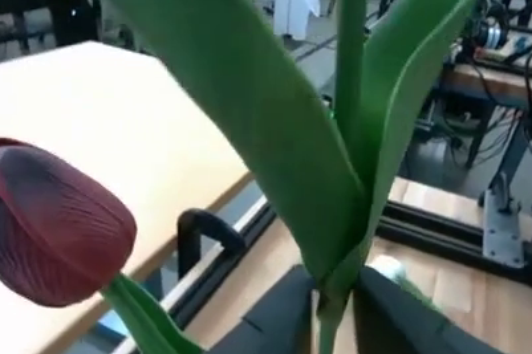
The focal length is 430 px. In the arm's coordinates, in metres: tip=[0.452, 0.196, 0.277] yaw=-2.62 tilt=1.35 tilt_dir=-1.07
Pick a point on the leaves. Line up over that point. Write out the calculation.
Leaves: pixel (269, 118)
Spot straight below the gripper: (337, 287)
Gap right in the picture ≈ -0.019 m
Gap up in the picture ≈ -0.007 m (as if seen from straight overhead; perspective puts the point's pixel above the landing spot)
Picture right, in the arm's axes = (cos(yaw), sin(yaw)) = (cos(-2.62), sin(-2.62)) = (-0.867, -0.498)
Picture up, in the arm's axes = (-sin(yaw), cos(yaw)) = (0.498, -0.867)
Move = gap right · picture right + gap up · picture up = -0.019 · (-0.867, -0.498) + (-0.007) · (0.498, -0.867) = (0.013, 0.016) m
New position = tip + move = (0.452, 0.196) + (0.013, 0.016) = (0.465, 0.212) m
Distance to move = √(0.013² + 0.016²) = 0.021 m
Lined up before moving (within 0.02 m)? 0.021 ≥ 0.02, so no
